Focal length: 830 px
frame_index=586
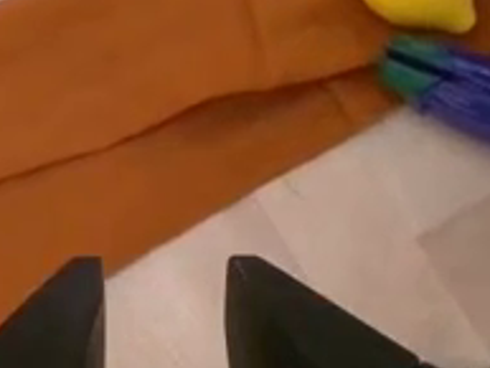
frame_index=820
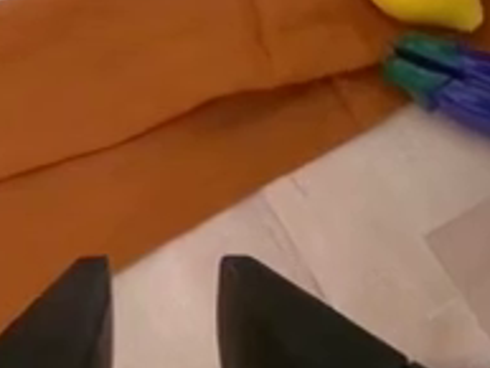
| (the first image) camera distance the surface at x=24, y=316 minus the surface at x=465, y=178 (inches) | -11 |
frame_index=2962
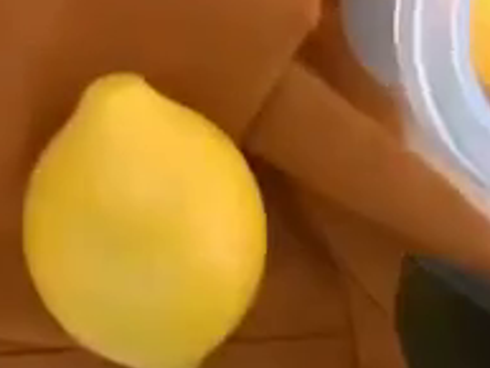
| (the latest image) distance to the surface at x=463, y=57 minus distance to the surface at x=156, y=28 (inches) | -1 |
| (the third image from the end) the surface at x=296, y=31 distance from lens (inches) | 14 |
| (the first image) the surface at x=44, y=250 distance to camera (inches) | 14 |
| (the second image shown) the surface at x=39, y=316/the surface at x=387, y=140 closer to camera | surface at x=39, y=316 |
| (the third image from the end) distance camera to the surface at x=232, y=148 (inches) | 14 |
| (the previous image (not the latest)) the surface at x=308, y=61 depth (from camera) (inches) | 14 |
